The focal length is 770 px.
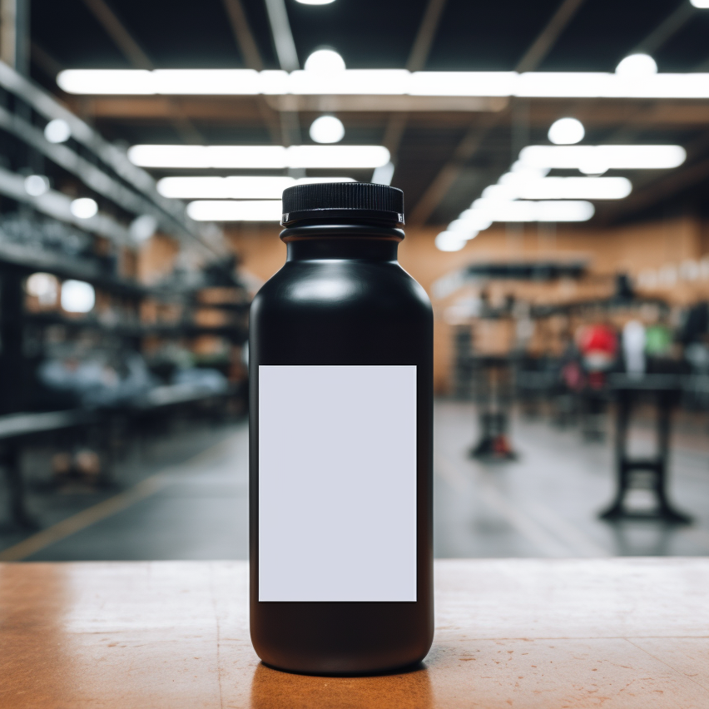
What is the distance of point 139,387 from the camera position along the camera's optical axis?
20.0 feet

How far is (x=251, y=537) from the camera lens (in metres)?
0.41

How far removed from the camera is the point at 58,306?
11.1m

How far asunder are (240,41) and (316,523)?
6636mm

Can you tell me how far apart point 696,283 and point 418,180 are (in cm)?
539

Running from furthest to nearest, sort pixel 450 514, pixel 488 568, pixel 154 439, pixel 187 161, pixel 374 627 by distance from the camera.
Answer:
pixel 187 161 > pixel 154 439 > pixel 450 514 > pixel 488 568 > pixel 374 627

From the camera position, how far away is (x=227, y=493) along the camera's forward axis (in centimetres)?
464

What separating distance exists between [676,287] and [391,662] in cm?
1489

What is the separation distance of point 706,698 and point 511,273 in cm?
1148

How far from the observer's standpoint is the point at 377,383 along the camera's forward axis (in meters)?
0.39

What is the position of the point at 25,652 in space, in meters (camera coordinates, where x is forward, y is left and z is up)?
(0.43, 0.19, -0.17)

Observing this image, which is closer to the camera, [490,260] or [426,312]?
[426,312]

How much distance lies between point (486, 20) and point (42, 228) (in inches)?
148

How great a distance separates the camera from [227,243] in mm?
15509

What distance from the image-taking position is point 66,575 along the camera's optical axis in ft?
2.01

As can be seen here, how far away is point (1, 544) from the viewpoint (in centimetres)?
331

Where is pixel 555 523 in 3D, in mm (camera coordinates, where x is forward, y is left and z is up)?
(3871, -1013, -851)

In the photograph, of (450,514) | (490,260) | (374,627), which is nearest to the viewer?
(374,627)

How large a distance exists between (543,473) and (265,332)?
217 inches

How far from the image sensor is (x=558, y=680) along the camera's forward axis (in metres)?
0.39

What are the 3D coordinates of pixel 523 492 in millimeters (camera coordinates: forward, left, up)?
(4807, -1055, -864)

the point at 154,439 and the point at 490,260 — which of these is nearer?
the point at 154,439

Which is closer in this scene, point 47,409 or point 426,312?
point 426,312
